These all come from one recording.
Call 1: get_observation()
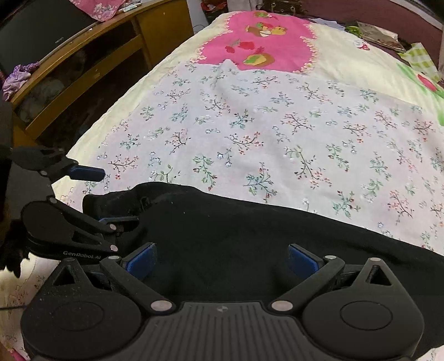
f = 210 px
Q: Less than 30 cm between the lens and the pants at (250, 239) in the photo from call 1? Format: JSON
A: {"value": true}
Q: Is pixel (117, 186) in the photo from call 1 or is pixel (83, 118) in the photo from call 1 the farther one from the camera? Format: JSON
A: {"value": "pixel (83, 118) in the photo from call 1"}
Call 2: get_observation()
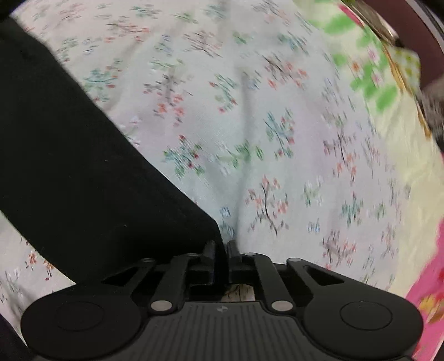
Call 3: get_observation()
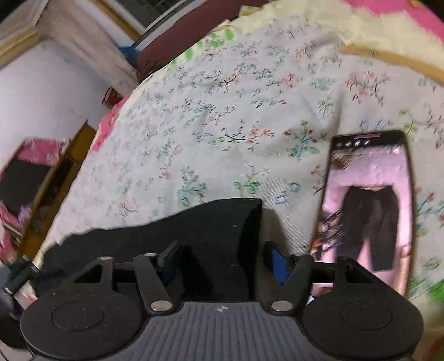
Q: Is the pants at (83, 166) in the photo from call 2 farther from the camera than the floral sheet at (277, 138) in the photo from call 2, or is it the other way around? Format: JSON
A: {"value": "floral sheet"}
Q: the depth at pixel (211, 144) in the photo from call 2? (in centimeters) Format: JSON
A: {"value_cm": 19.0}
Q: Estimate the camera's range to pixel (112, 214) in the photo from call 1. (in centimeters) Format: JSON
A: {"value_cm": 24.0}
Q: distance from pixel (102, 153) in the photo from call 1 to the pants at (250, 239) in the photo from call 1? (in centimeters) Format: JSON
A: {"value_cm": 30.2}
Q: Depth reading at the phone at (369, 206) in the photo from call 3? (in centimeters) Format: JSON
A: {"value_cm": 10.7}
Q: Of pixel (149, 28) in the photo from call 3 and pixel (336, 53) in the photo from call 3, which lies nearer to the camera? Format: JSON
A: {"value": "pixel (336, 53) in the photo from call 3"}
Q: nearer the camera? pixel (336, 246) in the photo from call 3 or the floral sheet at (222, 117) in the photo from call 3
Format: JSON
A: {"value": "pixel (336, 246) in the photo from call 3"}
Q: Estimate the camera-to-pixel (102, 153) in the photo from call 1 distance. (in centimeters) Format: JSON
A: {"value_cm": 32.6}
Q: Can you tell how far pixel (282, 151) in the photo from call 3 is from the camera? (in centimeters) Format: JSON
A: {"value_cm": 17.4}
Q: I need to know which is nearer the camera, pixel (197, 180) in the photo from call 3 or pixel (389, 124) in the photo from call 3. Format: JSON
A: {"value": "pixel (389, 124) in the photo from call 3"}
